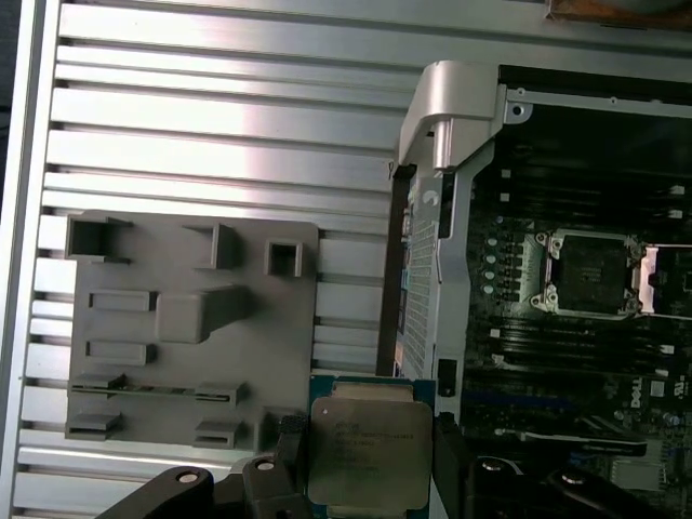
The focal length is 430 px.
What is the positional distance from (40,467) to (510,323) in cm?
44.8

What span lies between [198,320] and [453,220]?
6.18 inches

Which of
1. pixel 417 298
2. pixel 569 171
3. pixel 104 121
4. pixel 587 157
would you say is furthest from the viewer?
pixel 104 121

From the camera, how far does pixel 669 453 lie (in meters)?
0.372

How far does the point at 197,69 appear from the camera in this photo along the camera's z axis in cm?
39.9

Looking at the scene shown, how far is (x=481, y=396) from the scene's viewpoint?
14.59 inches

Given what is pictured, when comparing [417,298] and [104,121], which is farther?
[104,121]

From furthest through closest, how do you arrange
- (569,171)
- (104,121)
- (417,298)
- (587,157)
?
(104,121)
(569,171)
(587,157)
(417,298)

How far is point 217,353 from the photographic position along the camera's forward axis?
38.8cm

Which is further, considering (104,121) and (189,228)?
(104,121)

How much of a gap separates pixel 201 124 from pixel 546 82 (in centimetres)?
29.7

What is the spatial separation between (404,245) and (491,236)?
0.249ft

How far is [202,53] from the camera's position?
39.9cm

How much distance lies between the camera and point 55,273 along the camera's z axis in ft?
1.298

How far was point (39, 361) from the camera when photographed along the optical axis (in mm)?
394

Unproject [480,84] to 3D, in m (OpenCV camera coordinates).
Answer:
(0.072, -0.094, 0.225)

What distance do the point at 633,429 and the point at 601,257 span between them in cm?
15.4

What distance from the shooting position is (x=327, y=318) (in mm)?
396

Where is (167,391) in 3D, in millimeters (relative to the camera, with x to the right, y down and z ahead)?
(-155, 112, 375)

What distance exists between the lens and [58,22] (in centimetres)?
40.0

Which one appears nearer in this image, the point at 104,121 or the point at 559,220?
the point at 559,220

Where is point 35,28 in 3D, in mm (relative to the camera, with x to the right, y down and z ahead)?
(-290, -221, 399)

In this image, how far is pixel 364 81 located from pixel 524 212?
0.188 m
